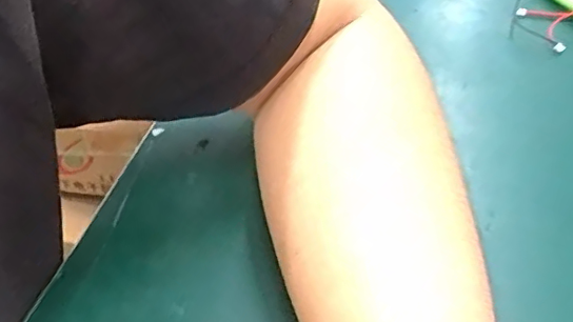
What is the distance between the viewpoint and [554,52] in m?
0.386

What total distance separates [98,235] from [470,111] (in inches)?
8.70

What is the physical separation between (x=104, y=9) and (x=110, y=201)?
0.124 meters

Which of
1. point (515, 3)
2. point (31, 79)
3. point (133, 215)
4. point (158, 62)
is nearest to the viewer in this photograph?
point (31, 79)

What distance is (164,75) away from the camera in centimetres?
23.6

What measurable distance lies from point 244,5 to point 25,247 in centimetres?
13.3

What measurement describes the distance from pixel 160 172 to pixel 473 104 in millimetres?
187

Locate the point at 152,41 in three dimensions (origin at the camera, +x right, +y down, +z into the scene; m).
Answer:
(-0.052, -0.046, 0.224)

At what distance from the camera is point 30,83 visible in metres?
0.198

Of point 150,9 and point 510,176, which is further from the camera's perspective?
point 510,176

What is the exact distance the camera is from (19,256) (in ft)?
0.775

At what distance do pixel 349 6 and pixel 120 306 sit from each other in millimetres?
173

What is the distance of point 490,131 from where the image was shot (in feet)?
1.108

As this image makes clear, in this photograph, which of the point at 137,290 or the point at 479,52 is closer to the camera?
the point at 137,290

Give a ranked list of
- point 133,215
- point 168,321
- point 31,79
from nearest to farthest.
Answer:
1. point 31,79
2. point 168,321
3. point 133,215

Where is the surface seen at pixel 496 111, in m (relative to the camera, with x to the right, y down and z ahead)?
(0.122, -0.029, 0.349)

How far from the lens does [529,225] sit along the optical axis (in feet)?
0.958

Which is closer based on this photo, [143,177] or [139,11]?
[139,11]

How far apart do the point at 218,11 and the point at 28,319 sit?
16.1 centimetres

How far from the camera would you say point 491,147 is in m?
0.330

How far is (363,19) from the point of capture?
10.73 inches

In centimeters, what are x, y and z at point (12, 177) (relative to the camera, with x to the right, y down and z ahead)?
(-10.1, 0.6, 21.1)

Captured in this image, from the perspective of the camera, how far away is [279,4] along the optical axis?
0.243 m
